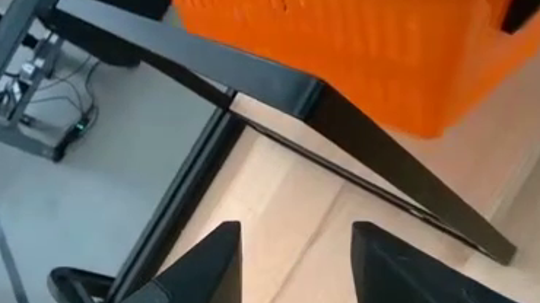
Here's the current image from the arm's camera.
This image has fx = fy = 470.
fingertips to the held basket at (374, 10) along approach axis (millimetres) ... 55
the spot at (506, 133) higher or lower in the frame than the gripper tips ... higher
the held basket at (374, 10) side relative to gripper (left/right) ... right
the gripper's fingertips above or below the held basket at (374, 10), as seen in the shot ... below
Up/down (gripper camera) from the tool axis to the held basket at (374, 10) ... up
